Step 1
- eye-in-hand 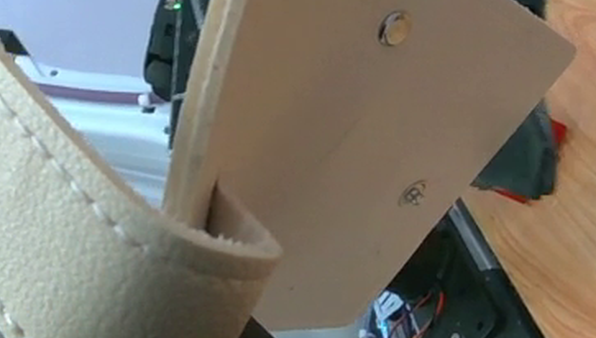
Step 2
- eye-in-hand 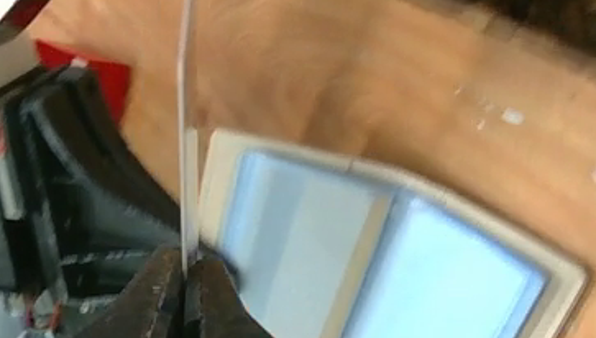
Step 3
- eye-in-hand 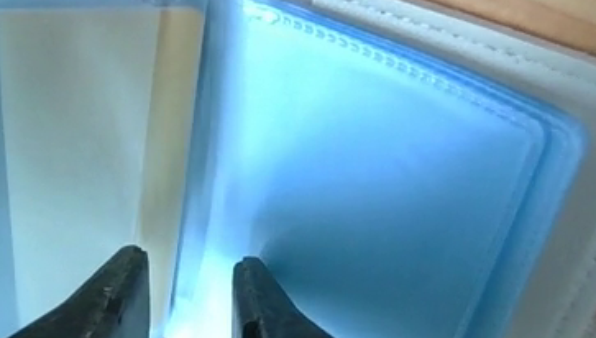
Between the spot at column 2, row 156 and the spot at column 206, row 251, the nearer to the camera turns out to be the spot at column 2, row 156.
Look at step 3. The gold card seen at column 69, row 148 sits 12.9 centimetres from the camera.
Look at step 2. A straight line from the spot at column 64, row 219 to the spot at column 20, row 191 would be 2.9 centimetres long.
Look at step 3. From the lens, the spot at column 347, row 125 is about 12.1 centimetres away.
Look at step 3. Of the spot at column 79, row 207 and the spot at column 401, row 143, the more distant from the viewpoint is the spot at column 79, row 207.
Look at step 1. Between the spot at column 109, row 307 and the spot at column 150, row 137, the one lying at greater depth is the spot at column 150, row 137.
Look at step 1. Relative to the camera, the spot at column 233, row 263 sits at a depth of 7.4 centimetres.
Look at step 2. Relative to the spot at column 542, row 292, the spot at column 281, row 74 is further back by 11.1 centimetres.
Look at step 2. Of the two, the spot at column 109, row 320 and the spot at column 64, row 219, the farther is the spot at column 64, row 219.
